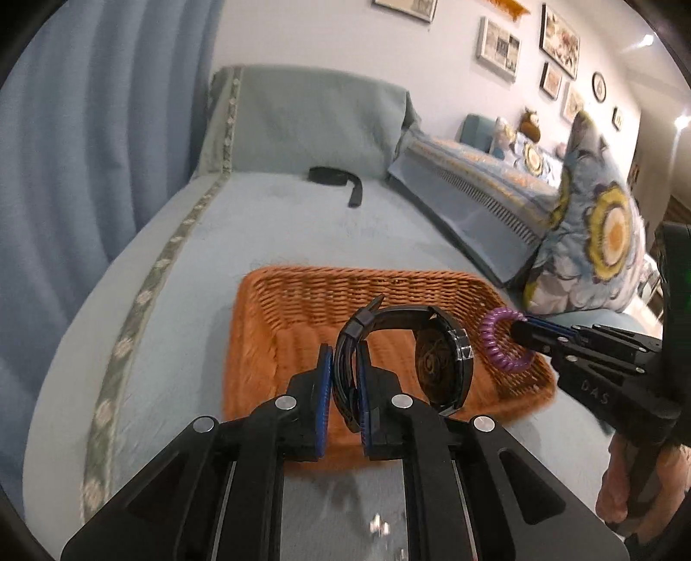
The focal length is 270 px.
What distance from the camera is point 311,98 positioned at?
2.647 feet

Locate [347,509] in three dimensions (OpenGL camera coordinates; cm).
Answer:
(0.1, -16.5, -14.4)

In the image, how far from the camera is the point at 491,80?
0.944 m

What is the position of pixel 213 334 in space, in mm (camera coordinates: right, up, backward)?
(-139, -52, -256)

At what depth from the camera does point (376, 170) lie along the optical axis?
0.970 m

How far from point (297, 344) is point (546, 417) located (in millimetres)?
313

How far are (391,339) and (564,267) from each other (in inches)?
13.07

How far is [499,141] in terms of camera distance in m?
0.939

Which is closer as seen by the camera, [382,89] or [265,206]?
[265,206]

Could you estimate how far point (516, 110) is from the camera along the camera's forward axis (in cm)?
106.5

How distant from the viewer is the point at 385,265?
43.0 cm

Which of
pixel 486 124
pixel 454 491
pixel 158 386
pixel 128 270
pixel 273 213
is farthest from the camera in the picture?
pixel 486 124

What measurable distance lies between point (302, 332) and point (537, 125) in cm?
175.5

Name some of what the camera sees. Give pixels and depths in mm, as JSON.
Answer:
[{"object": "bedspread", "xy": [302, 225], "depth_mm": 509}, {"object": "wicker basket", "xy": [302, 285], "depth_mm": 266}, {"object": "black wristwatch", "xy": [441, 363], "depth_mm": 128}]

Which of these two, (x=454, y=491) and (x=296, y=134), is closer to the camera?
(x=454, y=491)

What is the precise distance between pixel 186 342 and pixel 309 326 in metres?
0.135

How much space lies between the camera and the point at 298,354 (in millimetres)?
243

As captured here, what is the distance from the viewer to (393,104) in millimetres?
891
